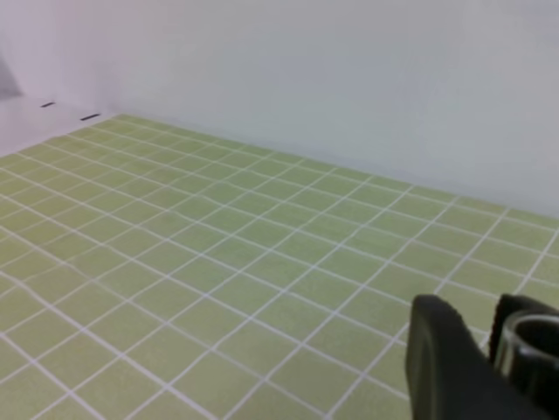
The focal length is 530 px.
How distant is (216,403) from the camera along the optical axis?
319 millimetres

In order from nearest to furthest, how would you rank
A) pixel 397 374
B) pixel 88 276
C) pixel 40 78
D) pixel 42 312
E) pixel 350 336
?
pixel 397 374, pixel 350 336, pixel 42 312, pixel 88 276, pixel 40 78

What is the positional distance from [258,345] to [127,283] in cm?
13.8

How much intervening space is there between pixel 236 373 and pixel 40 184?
41.8 centimetres

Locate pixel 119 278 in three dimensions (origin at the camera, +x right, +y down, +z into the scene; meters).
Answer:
(-0.127, 0.045, 0.446)

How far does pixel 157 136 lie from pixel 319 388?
524 mm

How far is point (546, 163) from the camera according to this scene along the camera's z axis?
1.551ft

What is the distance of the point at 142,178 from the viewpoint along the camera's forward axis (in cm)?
62.8

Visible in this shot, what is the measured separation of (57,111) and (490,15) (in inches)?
30.55

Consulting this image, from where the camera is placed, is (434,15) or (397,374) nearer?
(397,374)

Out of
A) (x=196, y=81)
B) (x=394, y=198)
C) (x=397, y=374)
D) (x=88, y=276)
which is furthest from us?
(x=196, y=81)

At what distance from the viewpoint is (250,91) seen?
0.668m

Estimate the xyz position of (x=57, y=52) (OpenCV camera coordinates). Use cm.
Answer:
(-37.4, -30.2, 93.9)

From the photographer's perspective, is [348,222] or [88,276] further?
[348,222]

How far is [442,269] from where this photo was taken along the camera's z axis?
421 mm

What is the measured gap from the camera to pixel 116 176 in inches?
25.33

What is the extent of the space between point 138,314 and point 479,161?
1.129ft

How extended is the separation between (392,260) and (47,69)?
2.679 ft

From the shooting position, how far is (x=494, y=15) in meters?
0.445

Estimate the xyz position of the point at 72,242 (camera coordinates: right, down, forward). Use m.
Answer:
(-0.188, 0.017, 0.507)

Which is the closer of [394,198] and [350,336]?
[350,336]

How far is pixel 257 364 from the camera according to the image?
345 mm

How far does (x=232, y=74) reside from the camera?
2.217ft
